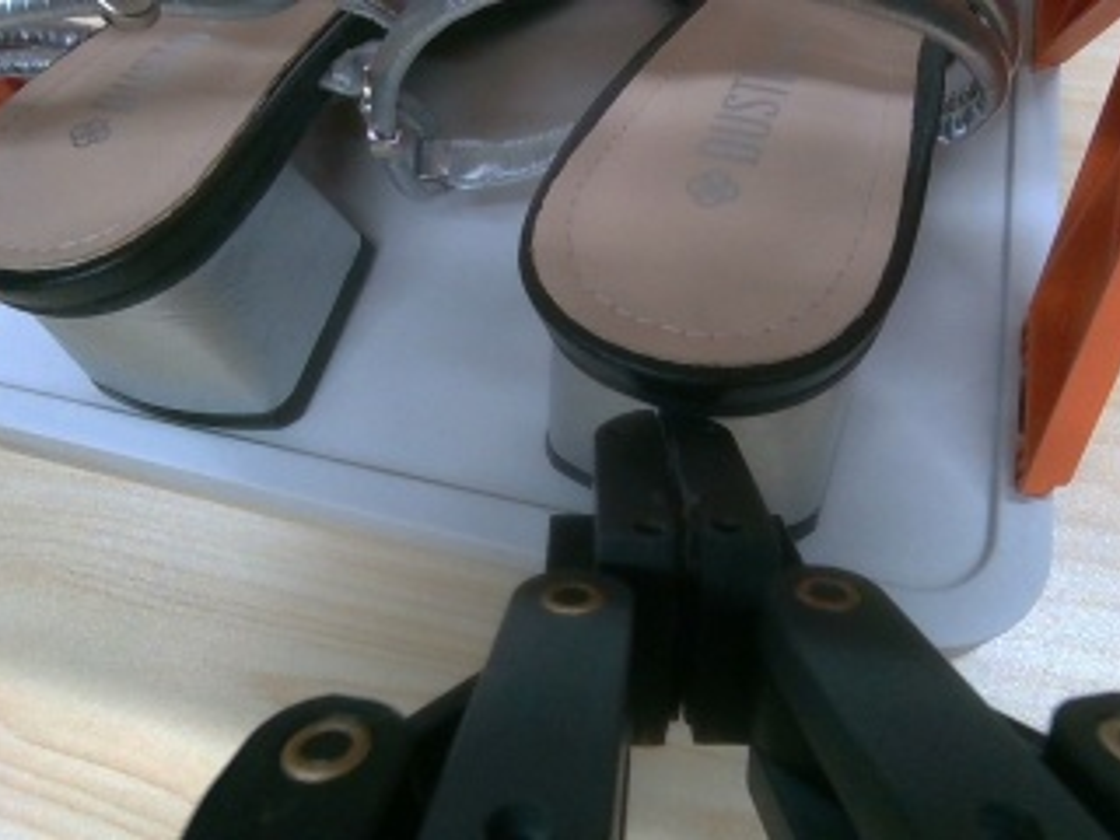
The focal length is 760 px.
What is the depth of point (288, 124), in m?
0.14
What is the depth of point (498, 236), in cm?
17.4
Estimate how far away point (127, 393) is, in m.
0.16
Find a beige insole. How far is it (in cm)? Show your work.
Position in the image: (715, 236)
Endpoints: (589, 134), (893, 228)
Span in pixels = sqrt((893 - 589)^2 + (228 - 134)^2) = 318 px
Physical span: about 4.0 cm
Depth = focal length * physical span / span in pixels = 760 * 4.0 / 318 = 9.6 cm
